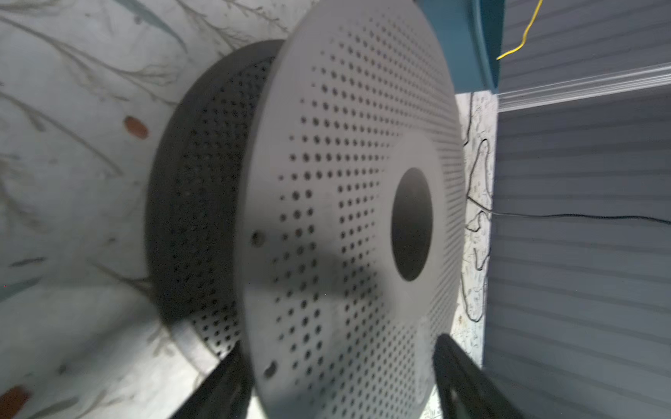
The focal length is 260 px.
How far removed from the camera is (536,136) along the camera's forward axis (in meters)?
0.730

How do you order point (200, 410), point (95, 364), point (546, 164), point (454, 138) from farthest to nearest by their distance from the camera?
1. point (546, 164)
2. point (454, 138)
3. point (95, 364)
4. point (200, 410)

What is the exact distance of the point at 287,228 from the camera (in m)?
0.067

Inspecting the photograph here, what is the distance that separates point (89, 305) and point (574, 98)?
1011mm

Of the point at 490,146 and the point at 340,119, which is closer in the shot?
the point at 340,119

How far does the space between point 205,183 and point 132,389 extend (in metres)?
0.075

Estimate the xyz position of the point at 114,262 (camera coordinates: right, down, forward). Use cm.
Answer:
(-7.7, 1.7, 9.4)

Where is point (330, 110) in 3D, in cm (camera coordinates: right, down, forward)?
(-0.1, -2.8, 7.7)

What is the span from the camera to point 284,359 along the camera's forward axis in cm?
6.8

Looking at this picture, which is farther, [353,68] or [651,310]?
[651,310]

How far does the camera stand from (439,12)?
249 mm

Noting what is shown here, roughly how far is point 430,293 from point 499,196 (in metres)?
0.751

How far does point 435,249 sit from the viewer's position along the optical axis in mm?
157

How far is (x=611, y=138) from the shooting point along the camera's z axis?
62.6cm

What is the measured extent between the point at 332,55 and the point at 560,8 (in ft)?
2.395

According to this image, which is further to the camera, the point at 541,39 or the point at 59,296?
the point at 541,39

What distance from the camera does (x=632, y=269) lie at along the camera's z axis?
1.833ft

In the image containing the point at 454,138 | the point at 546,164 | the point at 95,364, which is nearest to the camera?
the point at 95,364

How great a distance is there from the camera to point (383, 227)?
0.343ft

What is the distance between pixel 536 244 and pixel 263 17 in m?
0.811

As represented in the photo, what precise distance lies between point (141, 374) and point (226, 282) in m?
0.040

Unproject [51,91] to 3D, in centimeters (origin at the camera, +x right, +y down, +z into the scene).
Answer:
(-8.5, -3.3, 8.0)

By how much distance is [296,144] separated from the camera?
6.8 cm
